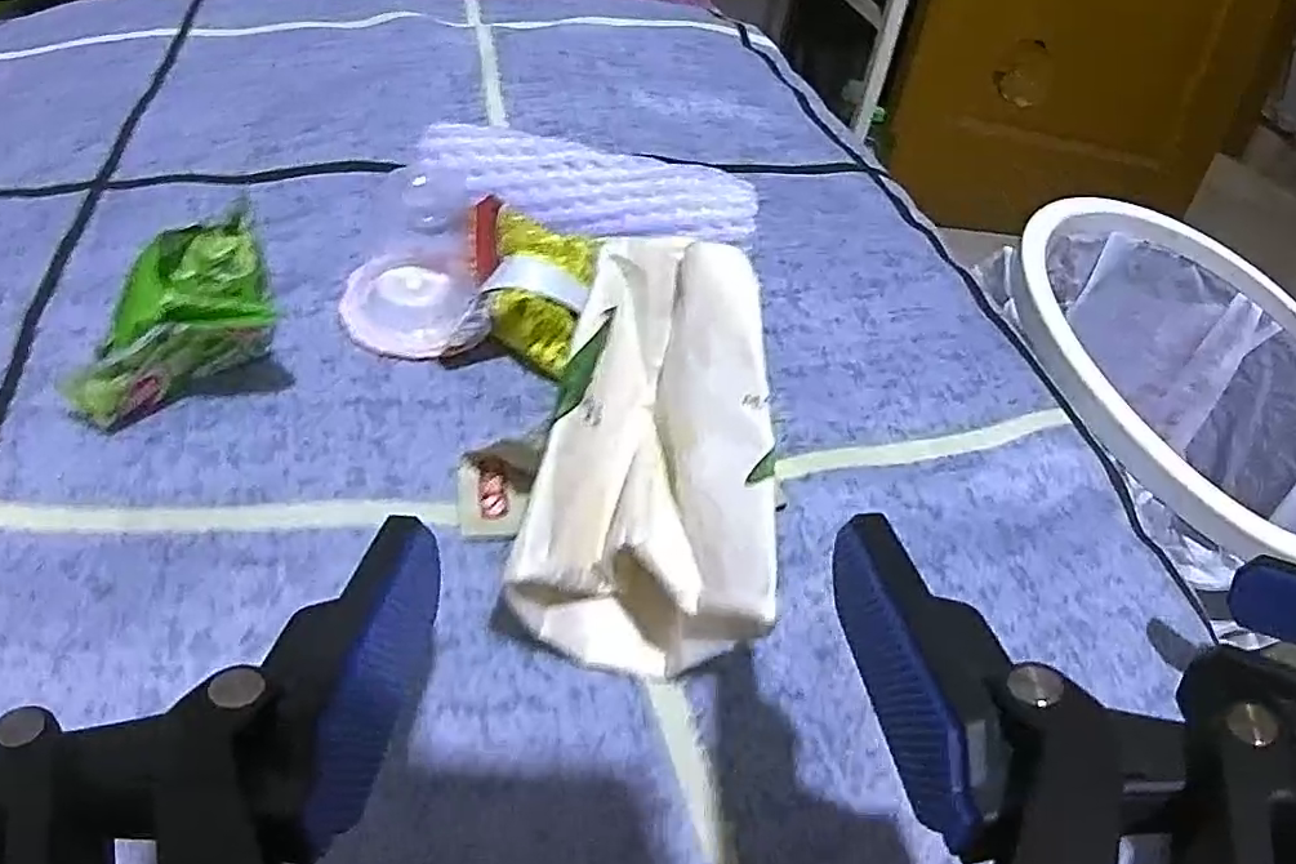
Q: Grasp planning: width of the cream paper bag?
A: That'd be about 0.043 m.
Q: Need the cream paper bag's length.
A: Around 0.096 m long.
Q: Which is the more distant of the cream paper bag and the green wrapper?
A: It would be the green wrapper.
